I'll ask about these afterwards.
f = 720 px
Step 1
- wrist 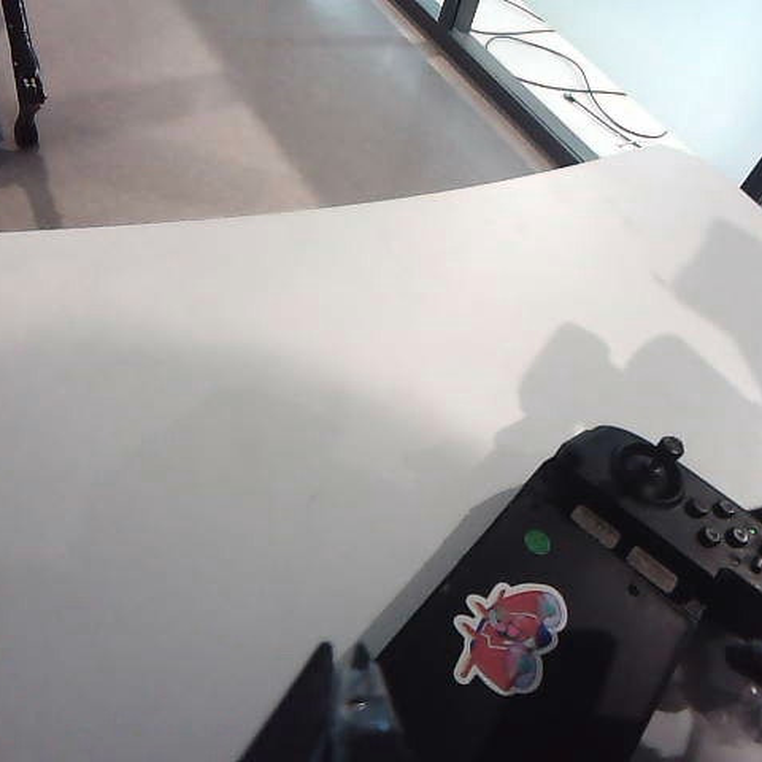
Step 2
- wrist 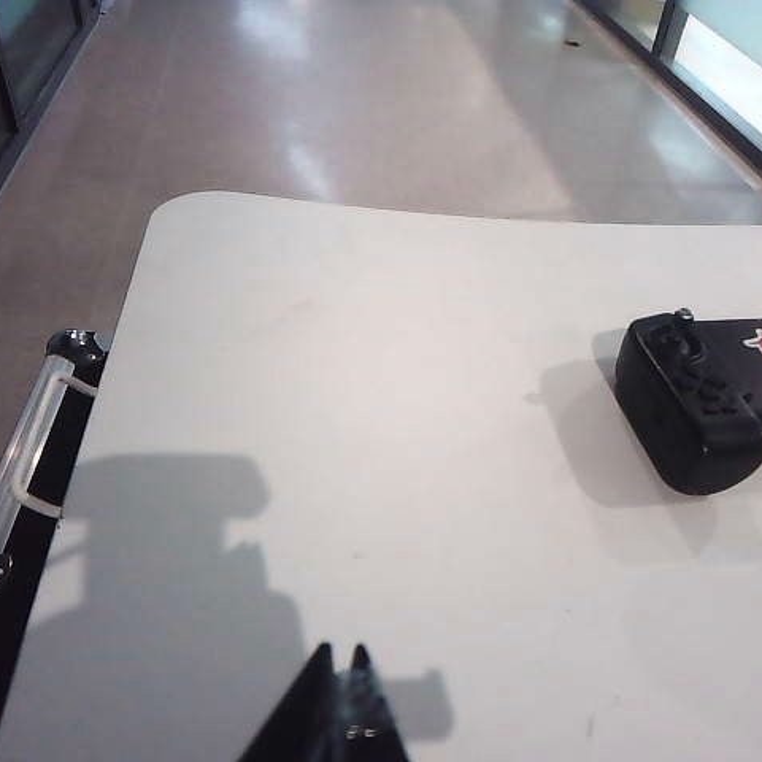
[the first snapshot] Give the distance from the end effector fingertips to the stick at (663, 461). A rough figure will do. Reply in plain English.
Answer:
Straight-line range from the fingertips to the stick at (663, 461): 10 in.
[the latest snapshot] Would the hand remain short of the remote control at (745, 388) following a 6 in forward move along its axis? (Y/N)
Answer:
Y
